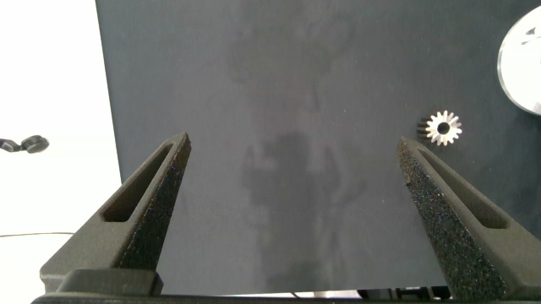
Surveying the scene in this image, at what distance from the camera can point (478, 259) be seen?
73 millimetres

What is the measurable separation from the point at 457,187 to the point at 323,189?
0.287m

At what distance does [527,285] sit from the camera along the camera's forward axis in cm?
6.3

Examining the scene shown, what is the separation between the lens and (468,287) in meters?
0.077

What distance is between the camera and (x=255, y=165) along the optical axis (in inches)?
15.03

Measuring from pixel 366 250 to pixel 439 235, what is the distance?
320mm

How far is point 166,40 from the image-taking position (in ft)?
1.220

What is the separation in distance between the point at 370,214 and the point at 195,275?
0.881 ft

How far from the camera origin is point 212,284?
1.326ft

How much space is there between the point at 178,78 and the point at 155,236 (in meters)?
0.330

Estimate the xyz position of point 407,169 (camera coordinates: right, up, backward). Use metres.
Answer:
(0.058, -0.007, -0.115)

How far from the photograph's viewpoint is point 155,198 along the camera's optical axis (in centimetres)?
8.7

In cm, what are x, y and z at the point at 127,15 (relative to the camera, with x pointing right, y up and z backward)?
(-19.6, 18.7, -37.2)

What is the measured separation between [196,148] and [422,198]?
32.6 centimetres

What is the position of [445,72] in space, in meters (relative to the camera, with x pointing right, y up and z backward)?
(0.226, 0.102, -0.350)

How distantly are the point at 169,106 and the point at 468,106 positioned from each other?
39.8 centimetres

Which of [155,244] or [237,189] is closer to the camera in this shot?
[155,244]

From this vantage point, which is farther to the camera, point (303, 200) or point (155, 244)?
point (303, 200)

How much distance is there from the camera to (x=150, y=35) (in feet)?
1.222

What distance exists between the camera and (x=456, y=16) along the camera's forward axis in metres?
0.343

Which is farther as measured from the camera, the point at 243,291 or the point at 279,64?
the point at 243,291
